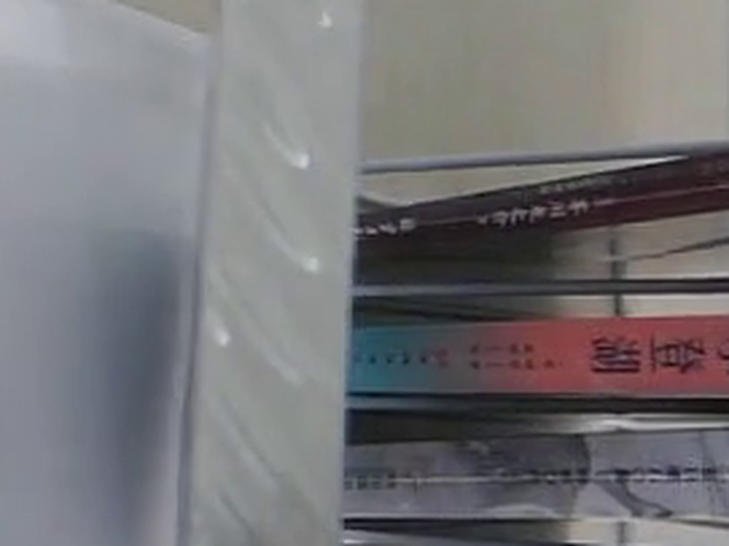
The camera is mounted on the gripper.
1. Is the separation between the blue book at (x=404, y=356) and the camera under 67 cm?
Yep
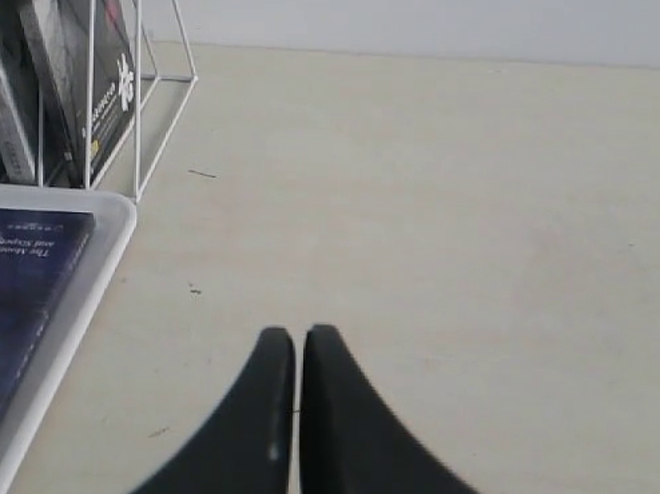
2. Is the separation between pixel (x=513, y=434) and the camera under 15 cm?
Nope
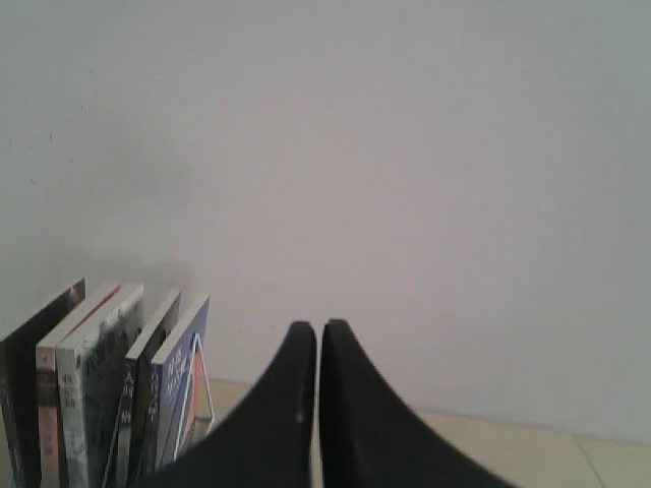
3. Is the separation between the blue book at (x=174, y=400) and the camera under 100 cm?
Yep
